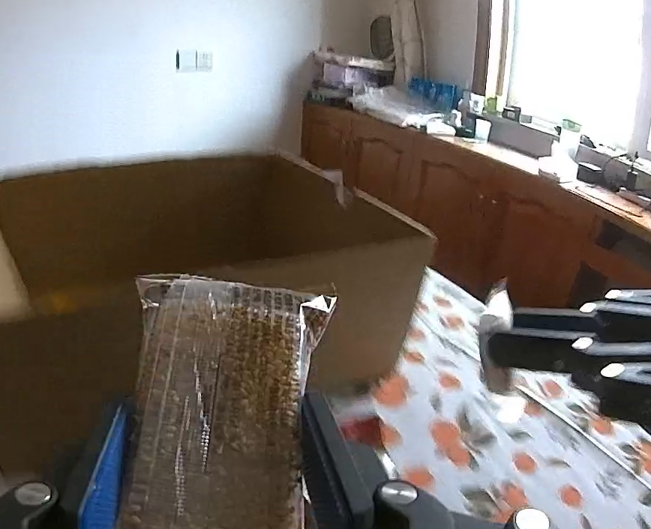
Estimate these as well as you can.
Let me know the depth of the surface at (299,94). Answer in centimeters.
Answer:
Roughly 225.2 centimeters from the viewpoint.
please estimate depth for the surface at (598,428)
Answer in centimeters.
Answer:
Its depth is about 34.3 centimeters.
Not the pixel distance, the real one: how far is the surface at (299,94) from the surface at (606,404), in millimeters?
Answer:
Roughly 2305 millimeters in a straight line.
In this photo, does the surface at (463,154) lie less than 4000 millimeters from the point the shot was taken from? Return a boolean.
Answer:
True
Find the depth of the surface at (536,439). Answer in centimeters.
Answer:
It's about 32.6 centimeters away.
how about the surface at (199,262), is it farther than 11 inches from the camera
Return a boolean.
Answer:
True
